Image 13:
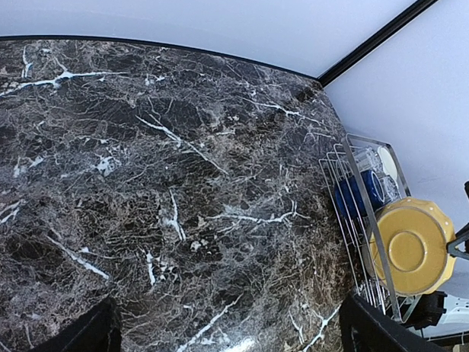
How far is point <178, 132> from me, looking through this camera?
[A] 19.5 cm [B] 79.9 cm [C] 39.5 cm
C
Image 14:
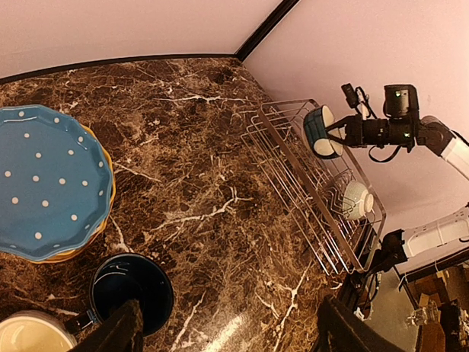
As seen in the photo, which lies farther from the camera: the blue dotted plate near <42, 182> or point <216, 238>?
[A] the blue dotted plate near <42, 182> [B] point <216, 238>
B
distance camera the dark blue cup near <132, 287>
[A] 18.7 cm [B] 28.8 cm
B
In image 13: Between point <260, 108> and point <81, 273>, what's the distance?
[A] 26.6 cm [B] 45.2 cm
B
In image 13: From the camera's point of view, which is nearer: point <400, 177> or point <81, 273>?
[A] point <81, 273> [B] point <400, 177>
A
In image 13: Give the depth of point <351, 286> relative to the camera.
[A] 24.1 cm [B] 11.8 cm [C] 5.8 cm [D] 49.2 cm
D
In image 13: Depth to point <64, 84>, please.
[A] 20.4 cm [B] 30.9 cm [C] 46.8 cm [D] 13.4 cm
B
